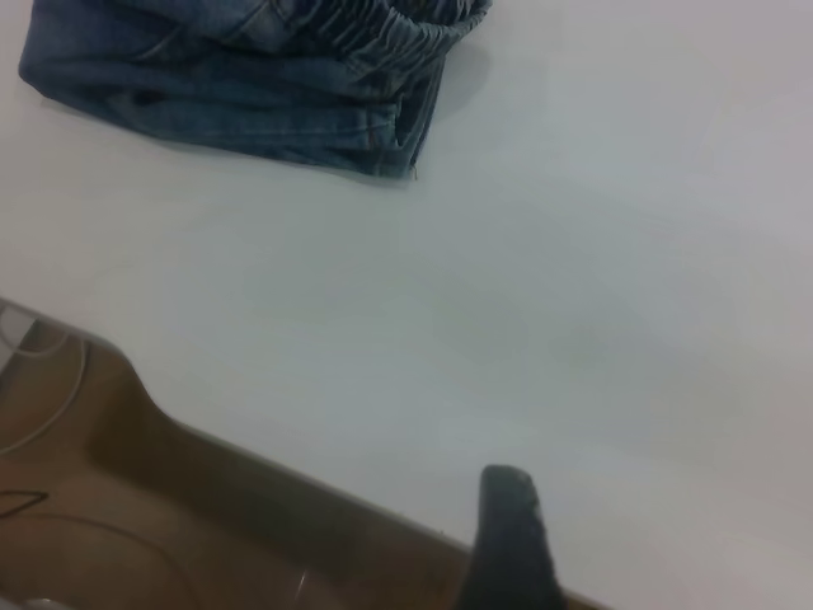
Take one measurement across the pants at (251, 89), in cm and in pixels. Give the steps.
Physical size ≈ 25.2 cm
Opposite edges: (36, 89), (438, 89)
Size in the image = 438 − 36 = 402 px
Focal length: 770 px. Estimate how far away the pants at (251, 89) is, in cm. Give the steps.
Depth = focal length × physical size ÷ size in the image = 770 × 25.2 ÷ 402 = 48.3 cm
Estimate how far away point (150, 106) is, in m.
0.472
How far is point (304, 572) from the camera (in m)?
1.142
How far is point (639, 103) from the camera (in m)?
0.484
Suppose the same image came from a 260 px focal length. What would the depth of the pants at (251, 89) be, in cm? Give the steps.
Depth = focal length × physical size ÷ size in the image = 260 × 25.2 ÷ 402 = 16.3 cm
